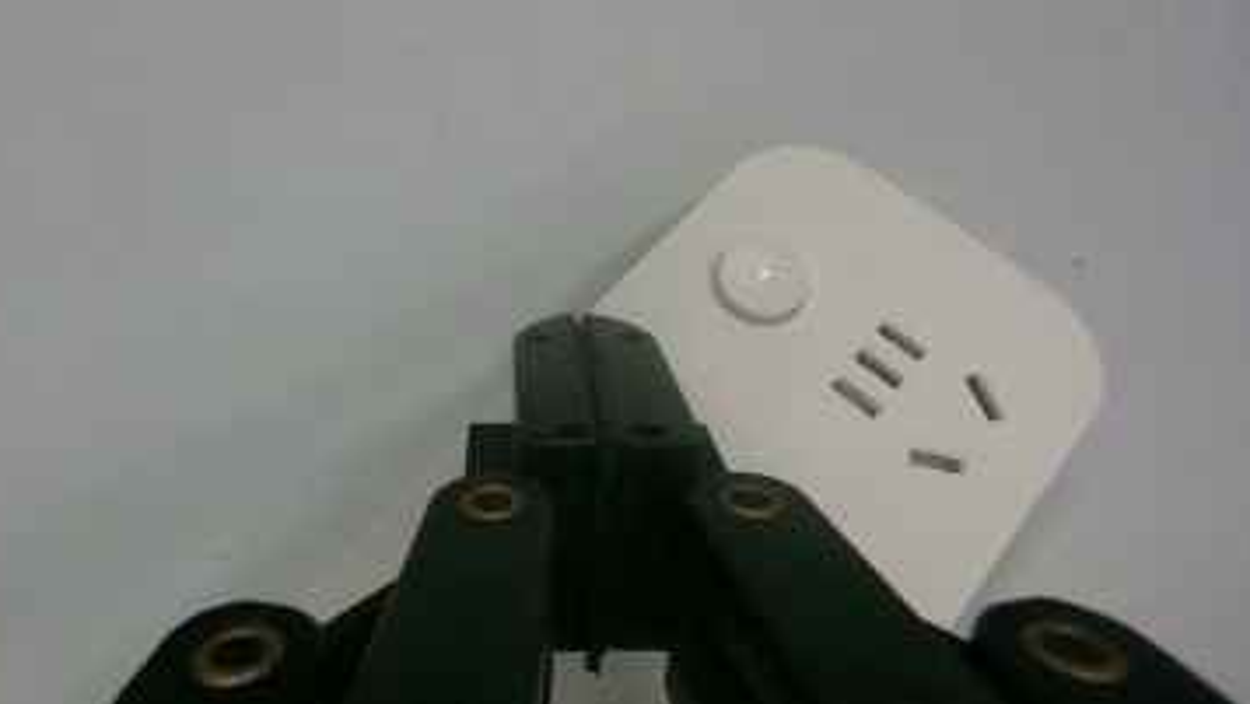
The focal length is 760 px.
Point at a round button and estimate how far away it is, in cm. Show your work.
Pixel: (761, 278)
Edges: (719, 281), (807, 281)
Apparent size = 807 − 719 = 88 px
Real size ≈ 1.4 cm
Depth = focal length × real size / apparent size = 760 × 1.4 / 88 = 12.1 cm
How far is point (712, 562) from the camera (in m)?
0.070
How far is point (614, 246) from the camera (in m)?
0.159
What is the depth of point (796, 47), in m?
0.181
